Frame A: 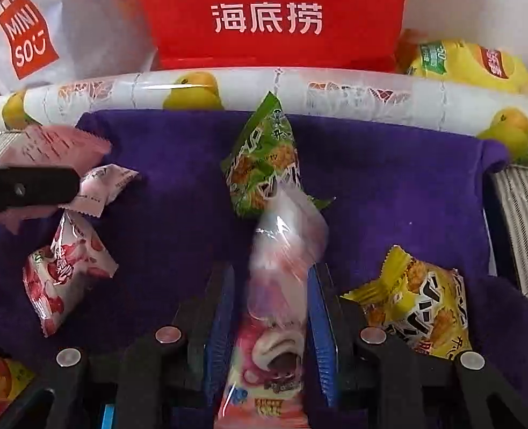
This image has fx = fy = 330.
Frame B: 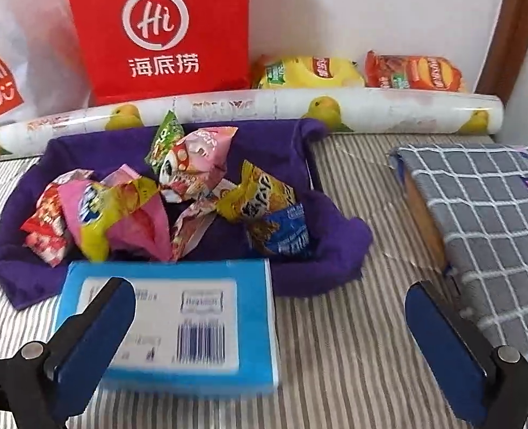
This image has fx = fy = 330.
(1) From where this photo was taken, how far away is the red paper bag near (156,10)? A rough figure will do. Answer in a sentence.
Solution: The depth of the red paper bag near (156,10) is 32 cm.
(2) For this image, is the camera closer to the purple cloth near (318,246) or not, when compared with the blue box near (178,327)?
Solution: no
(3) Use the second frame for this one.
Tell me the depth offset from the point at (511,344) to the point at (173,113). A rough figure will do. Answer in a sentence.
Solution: Relative to the camera, the point at (173,113) is deeper than the point at (511,344) by 15 cm.
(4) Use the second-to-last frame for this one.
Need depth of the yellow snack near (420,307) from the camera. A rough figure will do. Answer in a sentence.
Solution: Looking through the camera, the yellow snack near (420,307) is about 12 cm away.
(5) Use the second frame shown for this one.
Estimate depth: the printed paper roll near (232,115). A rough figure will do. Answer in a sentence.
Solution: Along the camera's viewing axis, the printed paper roll near (232,115) is 38 cm out.
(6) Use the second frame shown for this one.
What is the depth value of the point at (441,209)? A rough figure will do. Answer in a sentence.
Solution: In camera coordinates, the point at (441,209) has a depth of 29 cm.
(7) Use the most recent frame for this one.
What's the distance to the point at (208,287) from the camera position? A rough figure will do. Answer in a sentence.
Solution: The camera's distance to the point at (208,287) comes out to 22 cm.
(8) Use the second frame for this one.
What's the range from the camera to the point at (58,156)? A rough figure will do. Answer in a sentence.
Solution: The point at (58,156) lies at roughly 36 cm from the camera.
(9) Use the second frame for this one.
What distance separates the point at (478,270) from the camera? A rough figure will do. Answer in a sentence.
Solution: The point at (478,270) is at a depth of 24 cm.
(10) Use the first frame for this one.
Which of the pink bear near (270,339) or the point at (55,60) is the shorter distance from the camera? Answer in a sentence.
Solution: Of the pink bear near (270,339) and the point at (55,60), the lower depth value goes to the pink bear near (270,339).
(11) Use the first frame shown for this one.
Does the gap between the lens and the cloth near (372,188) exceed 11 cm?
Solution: yes
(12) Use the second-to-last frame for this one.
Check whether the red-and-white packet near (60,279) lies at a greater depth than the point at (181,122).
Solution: no
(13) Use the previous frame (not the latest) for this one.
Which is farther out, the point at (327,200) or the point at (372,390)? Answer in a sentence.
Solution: Comparing the point at (327,200) with the point at (372,390), the object at greater depth is the point at (327,200).
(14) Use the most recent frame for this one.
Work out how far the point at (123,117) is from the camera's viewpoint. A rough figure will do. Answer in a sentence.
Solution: The range from the camera to the point at (123,117) is 37 cm.
